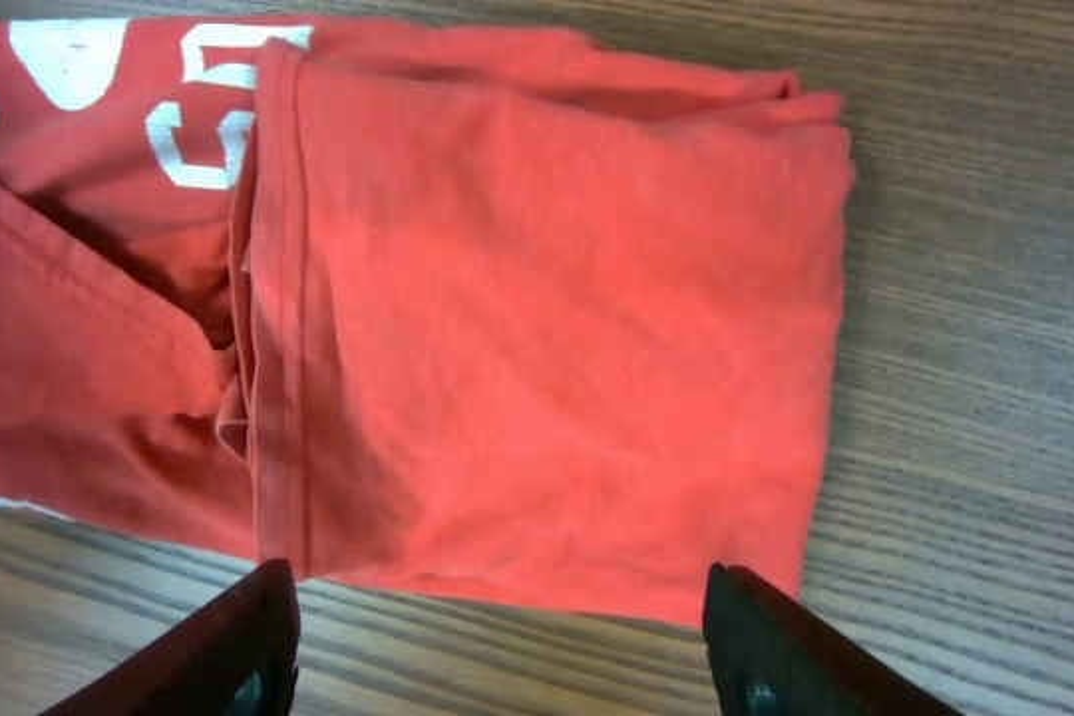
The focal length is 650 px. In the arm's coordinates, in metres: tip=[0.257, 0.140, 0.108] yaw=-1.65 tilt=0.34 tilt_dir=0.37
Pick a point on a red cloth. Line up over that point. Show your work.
Red cloth: at (422, 345)
Spot straight below the gripper: (565, 434)
Gap right in the picture: about -0.043 m
Gap up in the picture: about 0.026 m
Picture right, in the arm's axes = (cos(yaw), sin(yaw)) = (cos(-1.65), sin(-1.65)) = (-0.079, -0.997)
Picture up, in the arm's axes = (-sin(yaw), cos(yaw)) = (0.997, -0.079)
Move = gap right * picture right + gap up * picture up = -0.043 * (-0.079, -0.997) + 0.026 * (0.997, -0.079) = (0.029, 0.041) m
New position = tip + move = (0.257, 0.140) + (0.029, 0.041) = (0.286, 0.181) m
Length of the move = sqrt(0.029^2 + 0.041^2) = 0.050 m
Lined up to begin with (within 0.02 m)? 0.050 >= 0.02, so no
